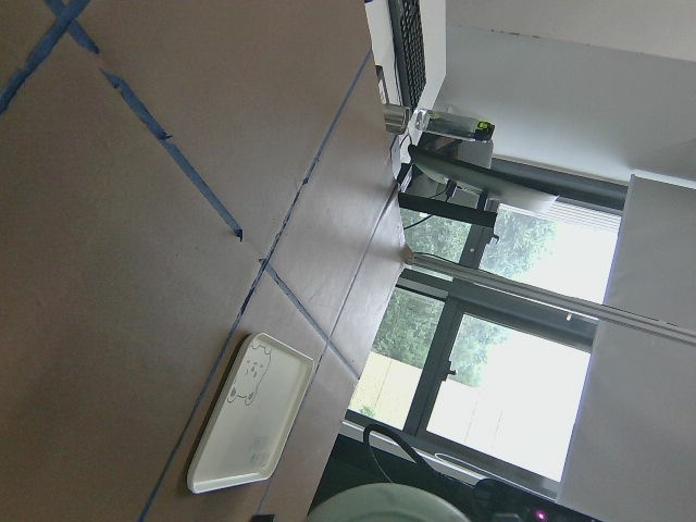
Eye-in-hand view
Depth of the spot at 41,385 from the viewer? 388 millimeters
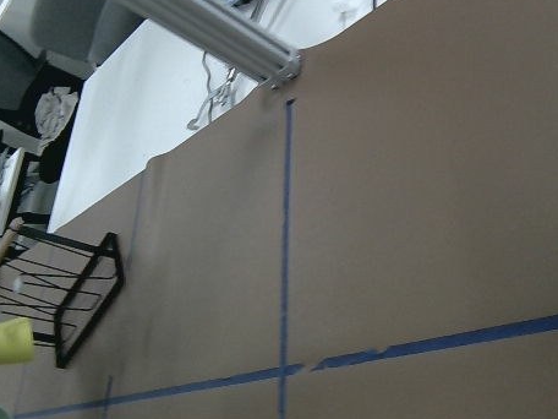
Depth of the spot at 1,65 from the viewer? 3112 millimeters
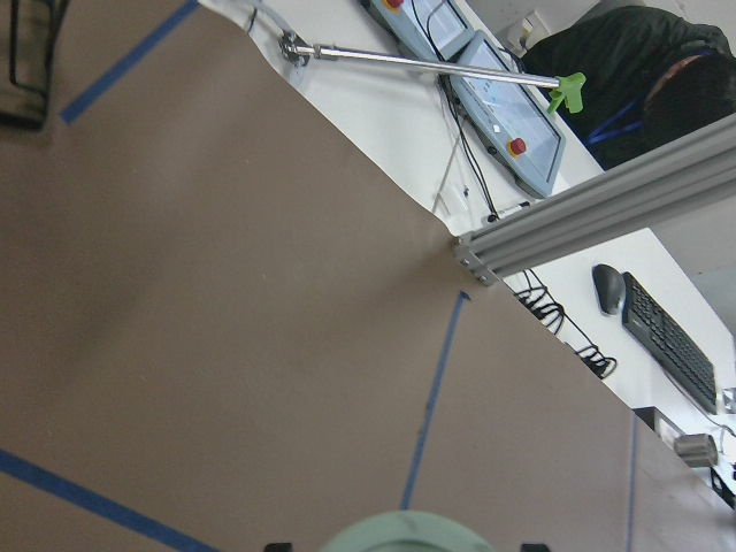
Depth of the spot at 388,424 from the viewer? 516 millimeters
